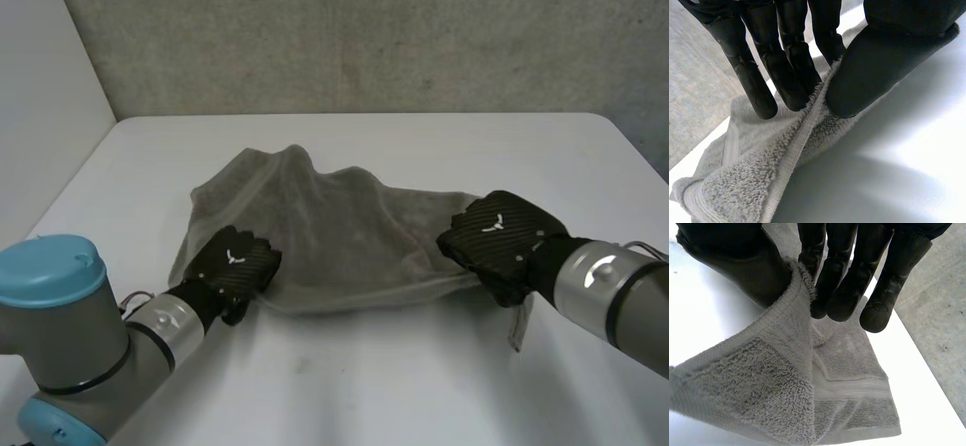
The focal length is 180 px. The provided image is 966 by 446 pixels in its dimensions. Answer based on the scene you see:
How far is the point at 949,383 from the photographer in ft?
1.919

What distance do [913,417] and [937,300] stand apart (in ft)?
1.276

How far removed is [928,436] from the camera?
17.92 inches

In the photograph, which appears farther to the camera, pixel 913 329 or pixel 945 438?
pixel 913 329

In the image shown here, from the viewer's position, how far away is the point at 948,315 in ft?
1.917

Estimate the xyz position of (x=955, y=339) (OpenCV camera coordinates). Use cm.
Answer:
(44.2, 1.9, 57.0)

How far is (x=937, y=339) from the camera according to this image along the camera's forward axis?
609 mm

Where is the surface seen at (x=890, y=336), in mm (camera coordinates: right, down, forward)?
(243, 13, 593)

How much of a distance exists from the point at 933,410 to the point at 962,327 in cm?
26.8

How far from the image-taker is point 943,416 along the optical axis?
52.8 cm

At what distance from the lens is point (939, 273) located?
60.0cm

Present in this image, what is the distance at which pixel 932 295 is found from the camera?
617 mm

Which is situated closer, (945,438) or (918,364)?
(945,438)

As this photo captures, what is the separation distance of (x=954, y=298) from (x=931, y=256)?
0.536 ft

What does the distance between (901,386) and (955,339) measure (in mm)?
255

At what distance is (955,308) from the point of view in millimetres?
570

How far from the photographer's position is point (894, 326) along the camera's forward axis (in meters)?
0.645

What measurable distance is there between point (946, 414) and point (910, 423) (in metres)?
0.187

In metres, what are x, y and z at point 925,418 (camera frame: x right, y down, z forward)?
(0.293, 0.229, 0.483)

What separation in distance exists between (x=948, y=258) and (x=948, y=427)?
1.689 feet
